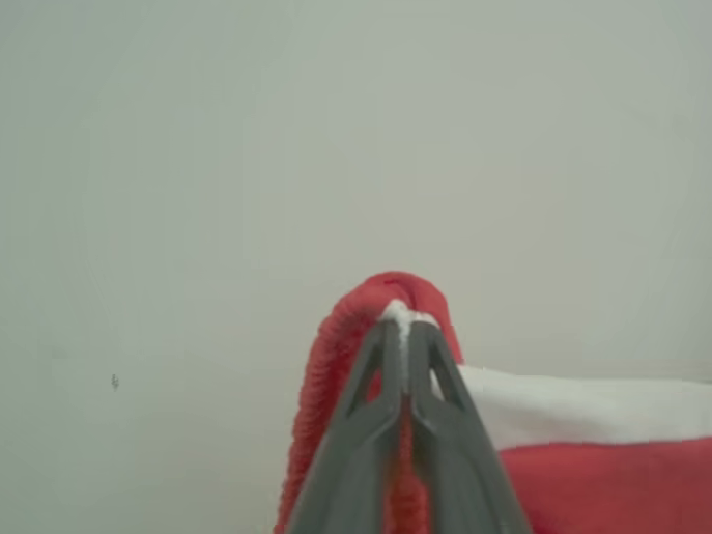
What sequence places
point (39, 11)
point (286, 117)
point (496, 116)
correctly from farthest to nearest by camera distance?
point (496, 116) → point (286, 117) → point (39, 11)

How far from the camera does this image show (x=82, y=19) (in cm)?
27.7

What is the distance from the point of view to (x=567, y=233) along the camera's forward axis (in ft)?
1.46

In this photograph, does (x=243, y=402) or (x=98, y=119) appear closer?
(x=98, y=119)

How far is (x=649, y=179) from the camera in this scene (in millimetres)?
478

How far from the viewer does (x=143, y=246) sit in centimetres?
30.5

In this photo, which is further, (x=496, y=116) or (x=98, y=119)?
(x=496, y=116)

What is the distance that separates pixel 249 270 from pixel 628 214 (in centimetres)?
36.4

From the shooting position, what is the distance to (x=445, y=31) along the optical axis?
1.191 feet

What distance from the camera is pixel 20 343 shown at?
0.28 meters

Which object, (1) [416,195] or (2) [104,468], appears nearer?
(2) [104,468]

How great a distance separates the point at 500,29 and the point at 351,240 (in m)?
0.19

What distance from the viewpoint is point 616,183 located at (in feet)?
1.51

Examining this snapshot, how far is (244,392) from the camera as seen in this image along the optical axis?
1.120ft

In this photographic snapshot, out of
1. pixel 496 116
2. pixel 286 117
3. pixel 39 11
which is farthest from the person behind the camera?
pixel 496 116

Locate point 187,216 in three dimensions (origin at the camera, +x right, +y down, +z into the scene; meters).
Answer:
(-0.100, -0.030, 0.312)

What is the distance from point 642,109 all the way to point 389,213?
275 millimetres

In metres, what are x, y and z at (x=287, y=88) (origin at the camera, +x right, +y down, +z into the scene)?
(-0.041, -0.108, 0.324)

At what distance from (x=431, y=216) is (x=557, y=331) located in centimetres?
17.9

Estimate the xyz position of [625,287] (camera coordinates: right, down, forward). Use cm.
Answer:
(27.1, 2.0, 49.2)

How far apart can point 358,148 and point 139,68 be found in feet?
0.44

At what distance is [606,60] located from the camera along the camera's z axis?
17.00 inches

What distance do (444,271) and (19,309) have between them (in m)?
0.28
